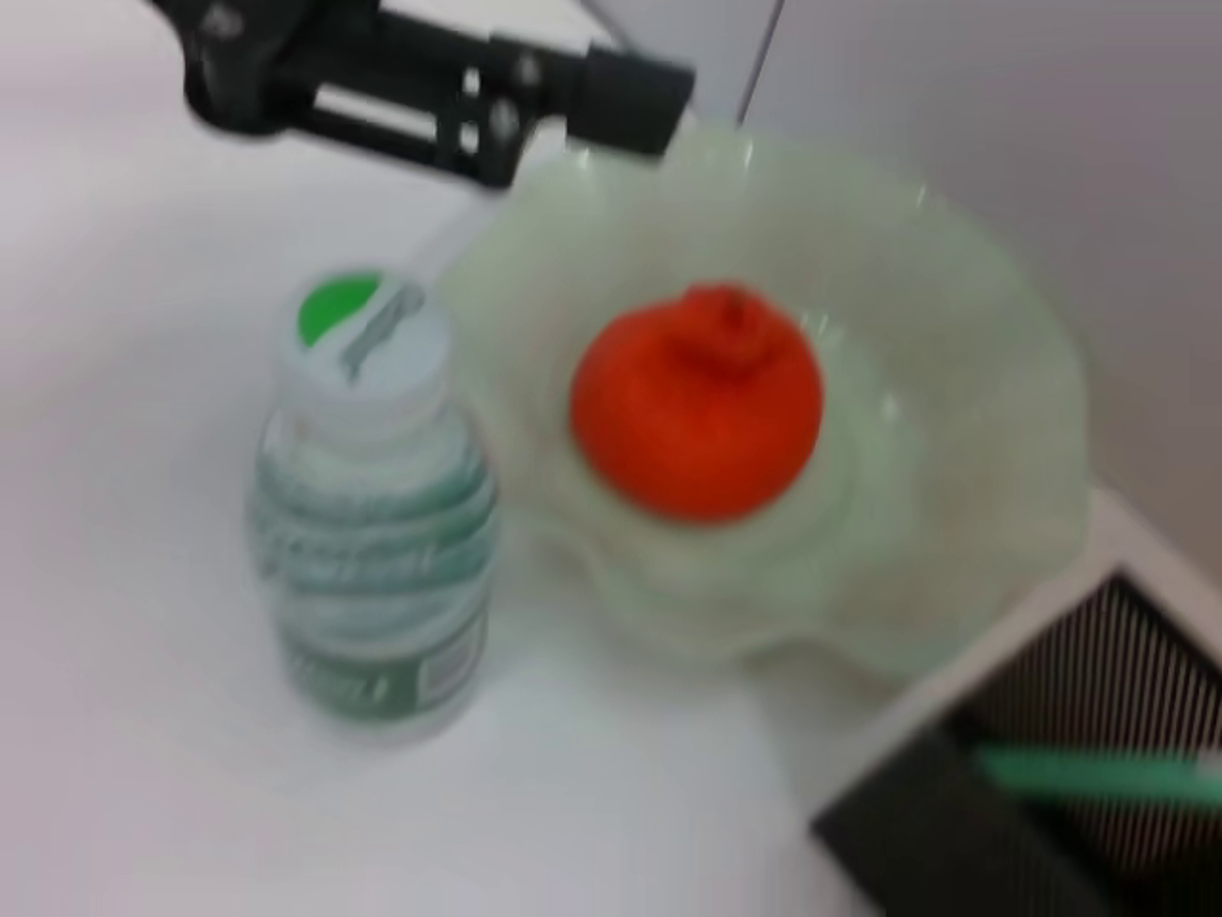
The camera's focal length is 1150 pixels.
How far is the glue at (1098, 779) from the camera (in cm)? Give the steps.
Physical span ≈ 1.3 cm
Opposite edges: (1098, 799), (1099, 749)
Span in the image = √((1099 - 1098)² + (799 - 749)²) = 50 px
Distance from the camera = focal length × physical span / span in the image = 1150 × 1.3 / 50 = 29.9 cm
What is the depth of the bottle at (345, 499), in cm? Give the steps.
Physical span ≈ 5.3 cm
Opposite edges: (248, 505), (496, 490)
Span in the image = √((496 - 248)² + (505 - 490)²) = 248 px
Distance from the camera = focal length × physical span / span in the image = 1150 × 5.3 / 248 = 24.6 cm
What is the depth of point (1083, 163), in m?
0.370
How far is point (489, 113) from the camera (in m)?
0.206
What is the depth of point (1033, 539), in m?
0.366
